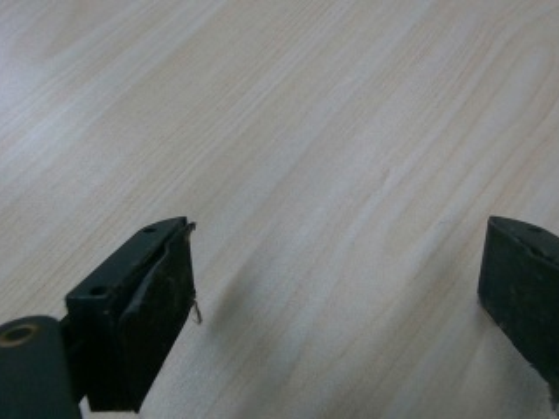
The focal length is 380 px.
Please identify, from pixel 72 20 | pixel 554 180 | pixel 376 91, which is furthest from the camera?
pixel 72 20

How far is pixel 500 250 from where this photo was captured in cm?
8.1

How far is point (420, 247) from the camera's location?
114mm

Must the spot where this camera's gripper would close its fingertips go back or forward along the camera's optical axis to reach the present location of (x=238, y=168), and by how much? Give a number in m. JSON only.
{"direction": "forward", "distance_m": 0.025}

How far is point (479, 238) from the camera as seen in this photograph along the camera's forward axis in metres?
0.112

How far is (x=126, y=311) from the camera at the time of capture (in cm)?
6.6

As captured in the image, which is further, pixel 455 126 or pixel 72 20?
pixel 72 20

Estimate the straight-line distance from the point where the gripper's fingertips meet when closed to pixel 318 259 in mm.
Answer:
11

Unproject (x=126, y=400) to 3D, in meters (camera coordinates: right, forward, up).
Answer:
(-0.026, 0.067, -0.033)

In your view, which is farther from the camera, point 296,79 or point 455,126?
point 296,79

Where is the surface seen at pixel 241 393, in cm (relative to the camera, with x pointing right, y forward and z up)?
(-1.0, 10.7, -5.2)

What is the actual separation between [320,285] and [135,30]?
0.478 ft

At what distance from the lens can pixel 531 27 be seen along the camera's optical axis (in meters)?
0.140

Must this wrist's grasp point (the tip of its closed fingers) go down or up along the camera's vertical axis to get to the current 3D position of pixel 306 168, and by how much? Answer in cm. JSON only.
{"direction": "up", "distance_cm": 2.2}

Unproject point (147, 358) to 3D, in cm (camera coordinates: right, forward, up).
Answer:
(-2.4, 7.2, -2.8)

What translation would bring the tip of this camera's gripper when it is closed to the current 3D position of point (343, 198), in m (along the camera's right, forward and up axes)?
(0.004, 0.013, 0.011)

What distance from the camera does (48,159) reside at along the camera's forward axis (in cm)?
15.5

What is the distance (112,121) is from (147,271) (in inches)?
4.06

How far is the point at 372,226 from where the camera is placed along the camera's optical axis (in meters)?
0.119

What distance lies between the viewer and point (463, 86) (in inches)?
5.29

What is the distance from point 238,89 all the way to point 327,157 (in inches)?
1.92

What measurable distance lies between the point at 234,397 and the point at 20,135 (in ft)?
0.454

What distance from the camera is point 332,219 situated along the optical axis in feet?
0.404

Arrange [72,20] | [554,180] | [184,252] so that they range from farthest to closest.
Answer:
[72,20] > [554,180] > [184,252]

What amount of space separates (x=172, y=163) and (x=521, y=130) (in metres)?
0.124

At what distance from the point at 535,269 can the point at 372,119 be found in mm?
81

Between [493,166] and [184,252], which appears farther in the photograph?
[493,166]
